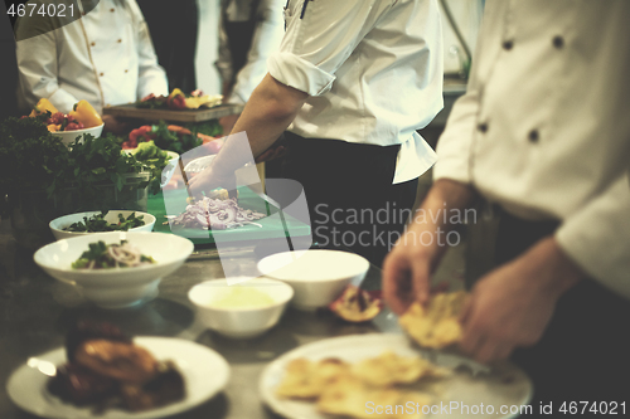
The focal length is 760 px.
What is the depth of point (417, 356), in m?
0.791
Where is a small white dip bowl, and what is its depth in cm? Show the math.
Pixel: (315, 274)
Edge pixels: (258, 269), (364, 274)
Apparent size = sqrt((364 - 258)^2 + (274 - 269)^2) = 106 px
Physical size: about 14.3 cm
Distance from the camera = focal length * physical size / apparent size = 760 * 14.3 / 106 = 102.5 cm
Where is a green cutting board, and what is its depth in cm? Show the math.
Pixel: (234, 233)
Edge pixels: (148, 212), (310, 228)
Apparent size = sqrt((310 - 148)^2 + (228 - 212)^2) = 163 px
Physical size: about 28.4 cm
Distance from the camera = focal length * physical size / apparent size = 760 * 28.4 / 163 = 132.4 cm
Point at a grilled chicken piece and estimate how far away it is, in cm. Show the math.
Pixel: (117, 360)
Edge pixels: (76, 350), (156, 370)
Apparent size = sqrt((156 - 76)^2 + (370 - 350)^2) = 82 px
Physical size: about 8.6 cm
Distance from the camera = focal length * physical size / apparent size = 760 * 8.6 / 82 = 79.7 cm
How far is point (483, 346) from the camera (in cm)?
77.2
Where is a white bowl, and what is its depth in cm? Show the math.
Pixel: (116, 277)
Edge pixels: (42, 268), (185, 259)
Apparent size = sqrt((185 - 42)^2 + (268 - 259)^2) = 143 px
Physical size: about 18.5 cm
Distance from the camera = focal length * physical size / apparent size = 760 * 18.5 / 143 = 98.3 cm
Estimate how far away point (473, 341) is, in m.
0.771
